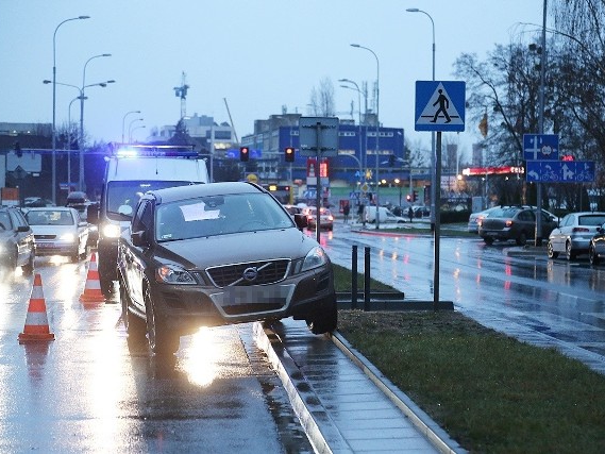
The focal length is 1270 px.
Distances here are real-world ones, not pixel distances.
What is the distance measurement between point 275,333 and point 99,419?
18.0 feet

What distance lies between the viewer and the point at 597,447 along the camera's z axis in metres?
7.74

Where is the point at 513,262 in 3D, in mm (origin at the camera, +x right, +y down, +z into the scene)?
(6220, 1037, 37562)

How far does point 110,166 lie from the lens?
25.8m

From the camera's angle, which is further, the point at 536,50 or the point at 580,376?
the point at 536,50

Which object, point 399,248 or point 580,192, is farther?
point 580,192

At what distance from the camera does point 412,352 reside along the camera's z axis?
12622 millimetres

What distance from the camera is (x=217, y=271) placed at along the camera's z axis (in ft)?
44.1

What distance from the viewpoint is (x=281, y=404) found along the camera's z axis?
10674 millimetres

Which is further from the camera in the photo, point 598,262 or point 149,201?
point 598,262

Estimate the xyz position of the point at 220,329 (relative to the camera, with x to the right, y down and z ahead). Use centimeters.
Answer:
(-106, 133, 1657)

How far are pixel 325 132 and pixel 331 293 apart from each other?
865 centimetres

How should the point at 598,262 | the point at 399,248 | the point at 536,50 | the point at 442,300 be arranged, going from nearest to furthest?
the point at 442,300
the point at 598,262
the point at 399,248
the point at 536,50

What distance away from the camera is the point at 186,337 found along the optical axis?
51.8ft

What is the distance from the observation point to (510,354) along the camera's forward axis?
1255 cm

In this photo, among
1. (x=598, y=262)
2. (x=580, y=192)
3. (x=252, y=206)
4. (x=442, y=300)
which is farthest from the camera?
(x=580, y=192)

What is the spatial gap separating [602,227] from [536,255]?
6139mm

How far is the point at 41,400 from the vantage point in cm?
1088

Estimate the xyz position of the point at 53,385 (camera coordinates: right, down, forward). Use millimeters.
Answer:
(-2283, 1454, 11712)

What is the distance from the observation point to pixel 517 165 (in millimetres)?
73999

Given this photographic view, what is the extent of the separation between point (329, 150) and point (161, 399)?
12.1 m

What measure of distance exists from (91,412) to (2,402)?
0.95m

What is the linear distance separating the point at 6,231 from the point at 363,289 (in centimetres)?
1090
